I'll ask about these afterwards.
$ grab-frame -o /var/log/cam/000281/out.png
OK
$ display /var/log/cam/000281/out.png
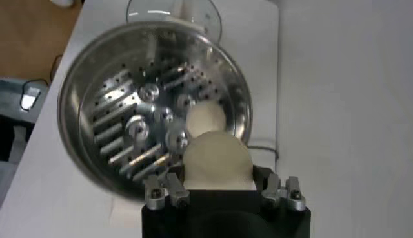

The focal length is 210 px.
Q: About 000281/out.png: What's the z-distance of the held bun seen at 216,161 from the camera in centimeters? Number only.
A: 22.7
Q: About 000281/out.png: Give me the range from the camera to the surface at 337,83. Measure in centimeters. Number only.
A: 43.6
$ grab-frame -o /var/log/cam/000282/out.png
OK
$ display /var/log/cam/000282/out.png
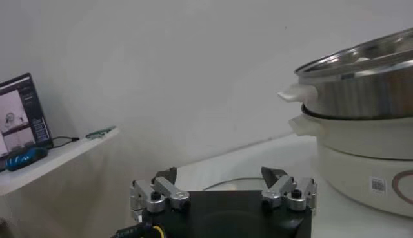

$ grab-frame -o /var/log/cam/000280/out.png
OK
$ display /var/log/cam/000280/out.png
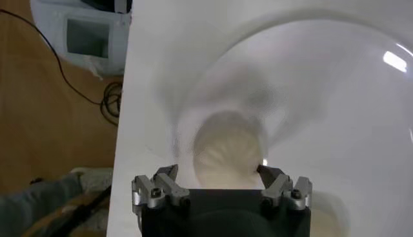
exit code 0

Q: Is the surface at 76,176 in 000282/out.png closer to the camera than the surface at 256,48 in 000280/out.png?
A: Nope
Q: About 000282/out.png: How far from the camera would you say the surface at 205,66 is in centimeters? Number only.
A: 68.0
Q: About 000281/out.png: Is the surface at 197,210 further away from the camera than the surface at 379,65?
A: Nope
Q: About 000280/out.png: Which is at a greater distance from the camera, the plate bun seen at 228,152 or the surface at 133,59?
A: surface at 133,59
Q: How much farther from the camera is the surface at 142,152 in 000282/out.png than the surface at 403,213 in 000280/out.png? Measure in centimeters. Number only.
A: 51.9
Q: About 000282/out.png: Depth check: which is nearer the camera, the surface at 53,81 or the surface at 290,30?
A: surface at 290,30
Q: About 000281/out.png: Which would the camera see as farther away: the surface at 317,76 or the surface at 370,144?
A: surface at 317,76
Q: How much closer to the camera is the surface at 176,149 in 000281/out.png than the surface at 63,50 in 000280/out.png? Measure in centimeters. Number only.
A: 41.4
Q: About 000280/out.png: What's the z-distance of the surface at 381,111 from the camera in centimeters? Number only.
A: 24.5
